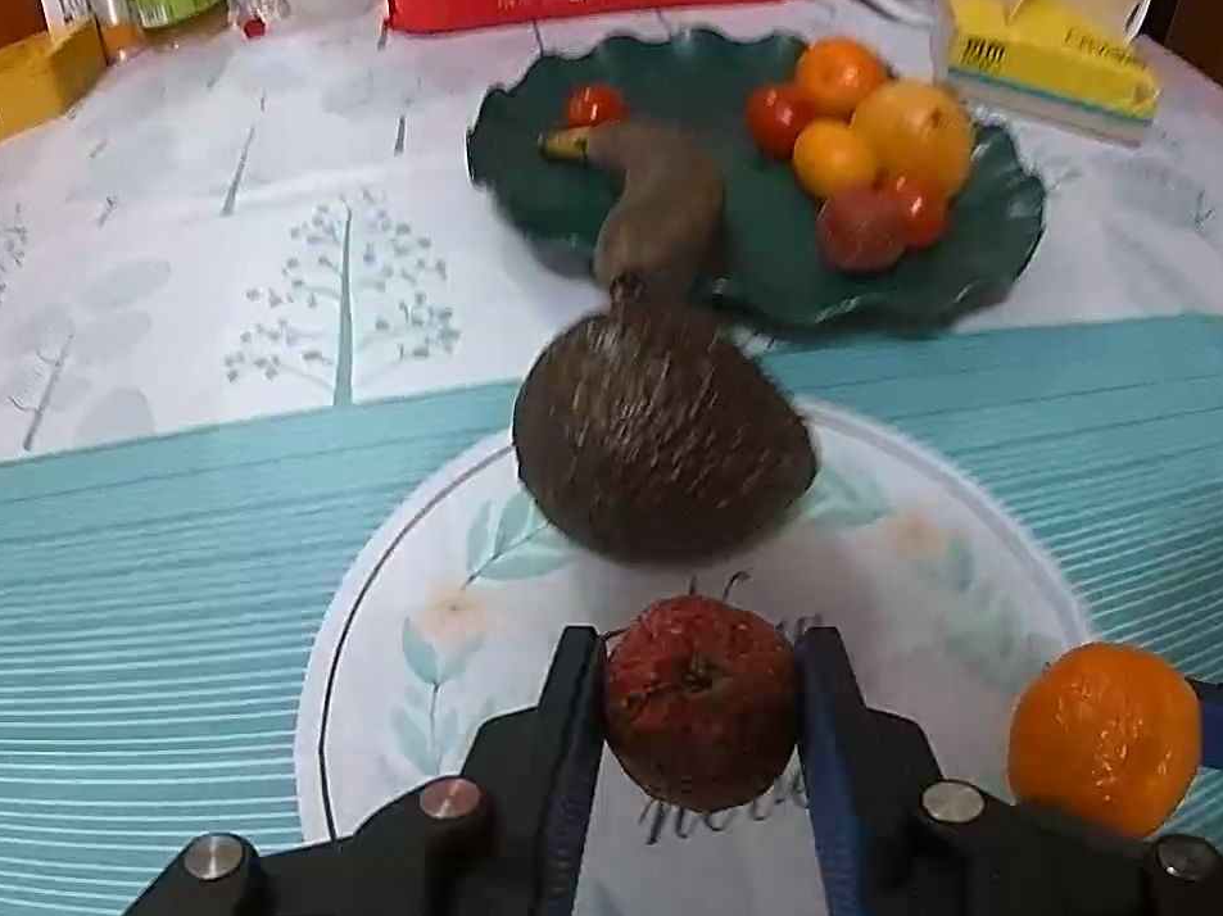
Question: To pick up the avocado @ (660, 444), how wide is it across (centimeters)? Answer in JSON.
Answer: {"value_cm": 6.1}

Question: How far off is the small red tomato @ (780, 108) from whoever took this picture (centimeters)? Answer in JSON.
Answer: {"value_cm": 30.9}

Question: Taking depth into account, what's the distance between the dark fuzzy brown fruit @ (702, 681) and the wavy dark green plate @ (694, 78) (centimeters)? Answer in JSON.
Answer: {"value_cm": 34.7}

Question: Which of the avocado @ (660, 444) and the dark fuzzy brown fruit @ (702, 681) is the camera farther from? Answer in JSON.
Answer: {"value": "avocado"}

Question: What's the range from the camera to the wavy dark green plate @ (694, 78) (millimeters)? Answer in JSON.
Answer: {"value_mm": 370}

